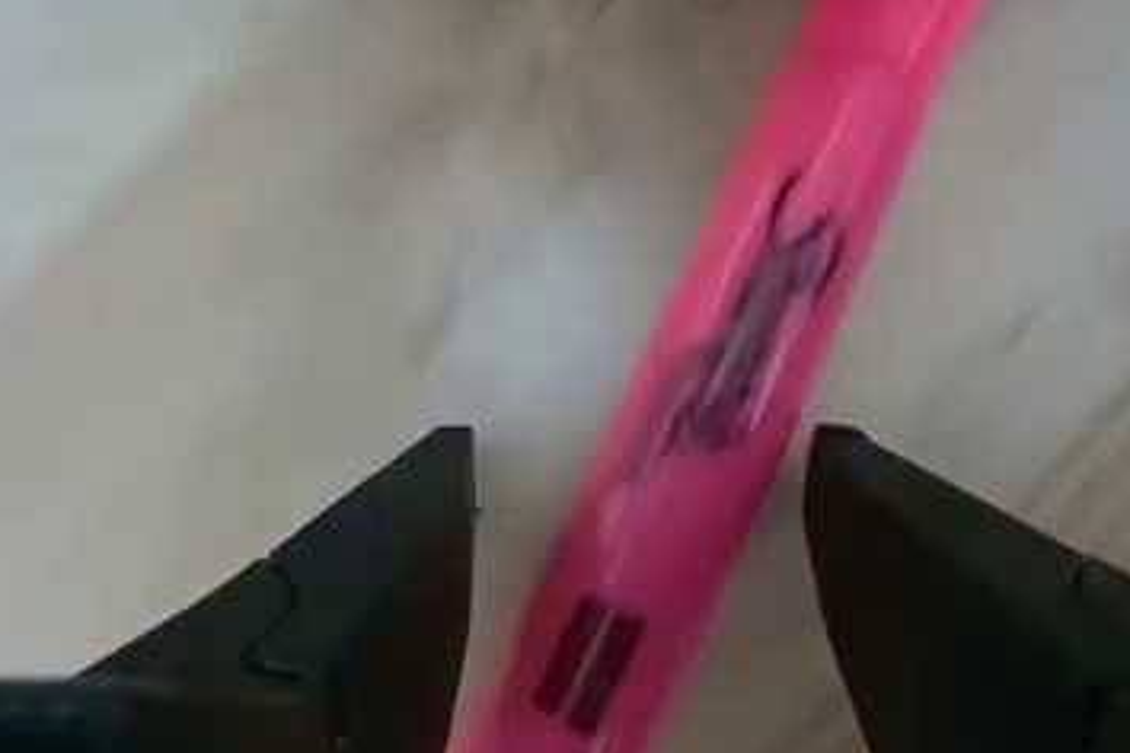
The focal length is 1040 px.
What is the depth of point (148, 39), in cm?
12.6
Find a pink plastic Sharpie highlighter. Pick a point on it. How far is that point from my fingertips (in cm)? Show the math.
Where the fingertips would meet: pixel (648, 480), depth ≈ 11.0 cm
Pink plastic Sharpie highlighter: pixel (678, 483), depth ≈ 10.1 cm
Forward = object depth − fingertip depth = 10.1 − 11.0 = -0.9 cm
Right of the fingertips ≈ 0.2 cm
Down from the fingertips ≈ -0.1 cm
Straight-line distance = √(forward² + right² + down²) = √((-0.9)² + 0.2² + (-0.1)²) = 0.9 cm
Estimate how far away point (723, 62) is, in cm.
12.0
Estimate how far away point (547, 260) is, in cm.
11.8
